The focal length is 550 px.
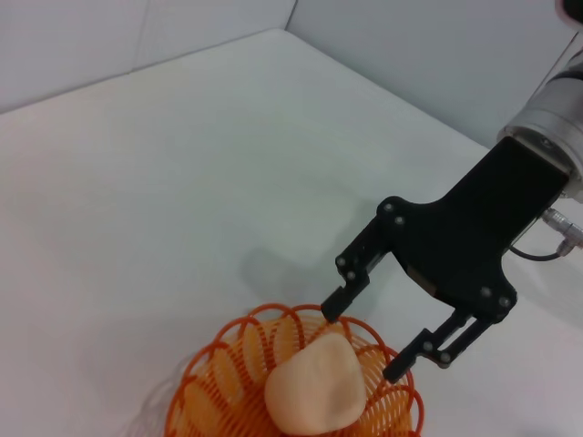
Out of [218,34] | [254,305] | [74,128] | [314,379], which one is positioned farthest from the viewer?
[218,34]

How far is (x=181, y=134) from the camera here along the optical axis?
22.16 inches

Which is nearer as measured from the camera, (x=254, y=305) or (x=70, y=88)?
(x=254, y=305)

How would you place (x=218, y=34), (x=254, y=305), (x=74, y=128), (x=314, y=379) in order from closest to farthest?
(x=314, y=379) < (x=254, y=305) < (x=74, y=128) < (x=218, y=34)

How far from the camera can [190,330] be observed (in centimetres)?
38.3

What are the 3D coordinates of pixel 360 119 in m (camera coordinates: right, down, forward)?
(0.103, -0.140, 0.764)

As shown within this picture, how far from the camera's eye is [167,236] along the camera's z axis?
0.443 metres

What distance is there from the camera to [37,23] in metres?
0.470

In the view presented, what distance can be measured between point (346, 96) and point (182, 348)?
536 millimetres

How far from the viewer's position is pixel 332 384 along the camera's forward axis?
0.328m

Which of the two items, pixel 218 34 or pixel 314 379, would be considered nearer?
pixel 314 379

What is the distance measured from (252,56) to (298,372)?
1.836 ft

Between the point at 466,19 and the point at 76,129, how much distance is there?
56.5 centimetres

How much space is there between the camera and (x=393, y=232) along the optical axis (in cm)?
32.3

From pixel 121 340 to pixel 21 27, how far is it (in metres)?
0.280

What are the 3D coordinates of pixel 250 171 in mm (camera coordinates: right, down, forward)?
(-36, -50, 561)

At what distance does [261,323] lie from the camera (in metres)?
0.383

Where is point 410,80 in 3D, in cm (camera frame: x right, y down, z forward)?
(19.4, -21.8, 86.5)

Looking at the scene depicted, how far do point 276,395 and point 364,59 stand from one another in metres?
0.676

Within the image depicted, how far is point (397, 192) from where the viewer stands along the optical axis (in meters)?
0.648

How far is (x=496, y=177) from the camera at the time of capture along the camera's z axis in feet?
1.095

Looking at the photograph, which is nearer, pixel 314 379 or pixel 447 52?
pixel 314 379

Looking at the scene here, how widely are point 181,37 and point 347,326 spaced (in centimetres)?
42.6
